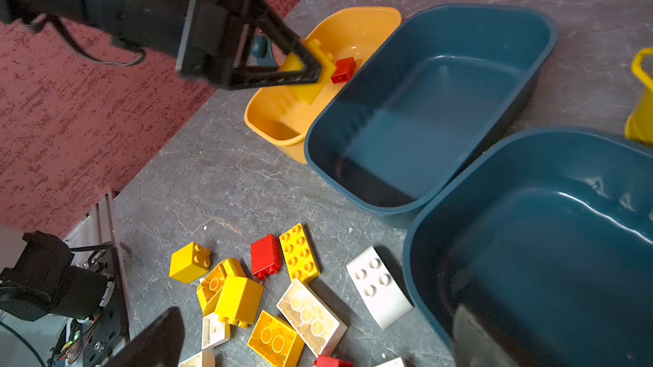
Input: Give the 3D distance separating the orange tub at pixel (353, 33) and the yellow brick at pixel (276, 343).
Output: It comes to 43.1 cm.
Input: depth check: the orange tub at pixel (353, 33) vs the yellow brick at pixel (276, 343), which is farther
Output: The orange tub is more distant.
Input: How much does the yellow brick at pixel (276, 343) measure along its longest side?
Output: It's about 5.2 cm long.
